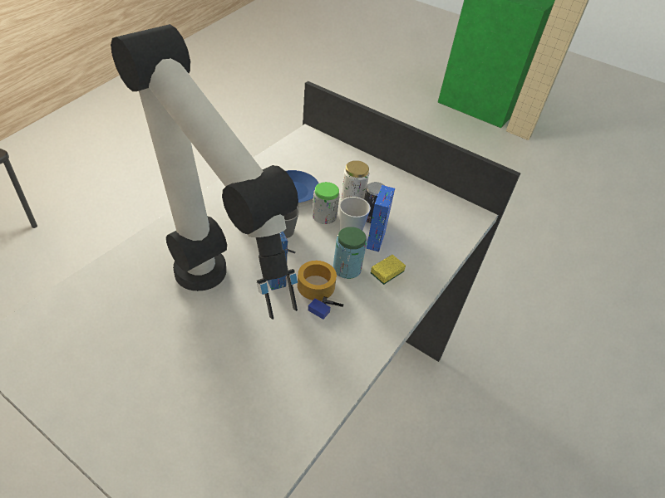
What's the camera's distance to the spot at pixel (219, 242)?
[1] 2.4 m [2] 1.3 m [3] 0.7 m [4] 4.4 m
[2]
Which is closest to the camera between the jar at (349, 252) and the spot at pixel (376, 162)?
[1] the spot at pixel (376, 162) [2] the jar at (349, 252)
[2]
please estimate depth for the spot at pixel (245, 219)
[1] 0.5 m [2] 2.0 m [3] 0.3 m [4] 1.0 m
[4]
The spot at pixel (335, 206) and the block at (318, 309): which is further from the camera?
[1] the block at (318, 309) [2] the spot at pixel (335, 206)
[2]
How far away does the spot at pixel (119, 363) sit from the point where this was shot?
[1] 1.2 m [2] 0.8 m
[1]
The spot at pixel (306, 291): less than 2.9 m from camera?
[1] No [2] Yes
[2]
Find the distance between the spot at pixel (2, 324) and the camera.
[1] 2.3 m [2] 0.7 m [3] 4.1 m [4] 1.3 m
[4]
